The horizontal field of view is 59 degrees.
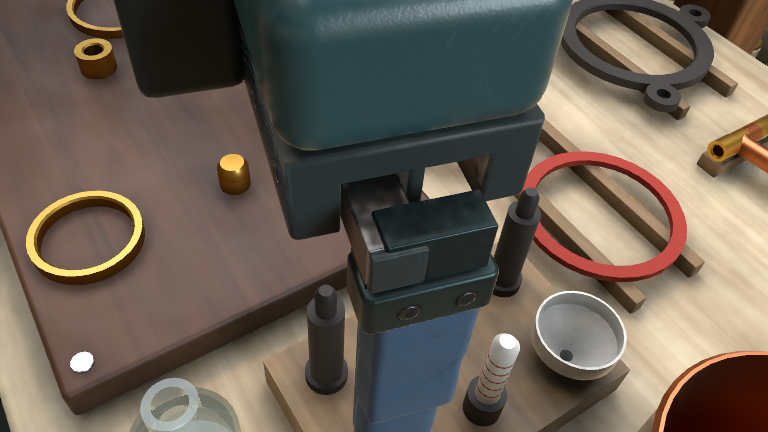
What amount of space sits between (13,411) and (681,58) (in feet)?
1.496

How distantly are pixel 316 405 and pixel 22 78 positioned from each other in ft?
0.892

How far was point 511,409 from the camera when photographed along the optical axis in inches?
11.19

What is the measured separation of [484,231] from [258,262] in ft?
0.740

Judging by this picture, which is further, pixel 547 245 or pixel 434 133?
pixel 547 245

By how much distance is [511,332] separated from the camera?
30.8cm

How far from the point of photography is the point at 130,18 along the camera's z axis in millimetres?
124

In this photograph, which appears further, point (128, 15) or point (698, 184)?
point (698, 184)

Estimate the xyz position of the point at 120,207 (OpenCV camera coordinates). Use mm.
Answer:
(-130, -4, 337)

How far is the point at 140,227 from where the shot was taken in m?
0.325

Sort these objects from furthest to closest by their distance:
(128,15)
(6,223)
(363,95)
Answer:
(6,223), (128,15), (363,95)

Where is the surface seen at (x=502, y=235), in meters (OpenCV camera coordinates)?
(0.052, 0.009, 0.297)

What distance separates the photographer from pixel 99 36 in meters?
0.429

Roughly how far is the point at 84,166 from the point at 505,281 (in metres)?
0.225

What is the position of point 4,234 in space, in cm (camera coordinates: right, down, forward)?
(-18.3, 0.9, 32.8)

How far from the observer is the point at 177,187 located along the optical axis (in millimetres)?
353

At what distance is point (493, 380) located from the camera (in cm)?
25.5

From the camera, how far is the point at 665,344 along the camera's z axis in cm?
33.2

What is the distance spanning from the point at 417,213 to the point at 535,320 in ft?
0.614

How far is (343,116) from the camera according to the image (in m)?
0.102

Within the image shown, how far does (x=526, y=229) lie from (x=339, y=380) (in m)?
0.100

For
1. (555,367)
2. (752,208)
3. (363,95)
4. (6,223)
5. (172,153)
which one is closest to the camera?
(363,95)

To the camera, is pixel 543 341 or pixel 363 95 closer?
pixel 363 95
